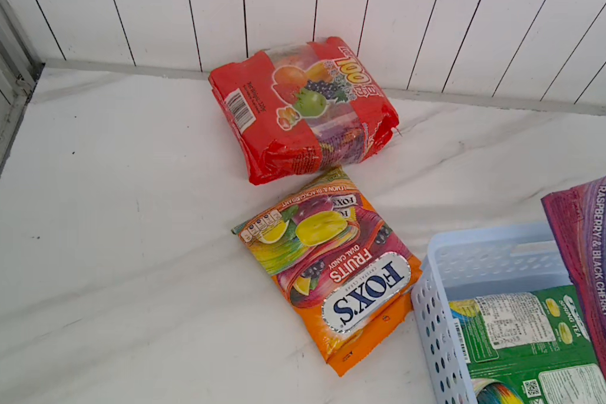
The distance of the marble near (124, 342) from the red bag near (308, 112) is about 25.6 centimetres.
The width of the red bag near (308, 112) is 15.4 centimetres.
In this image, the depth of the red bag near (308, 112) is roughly 39.4 centimetres.
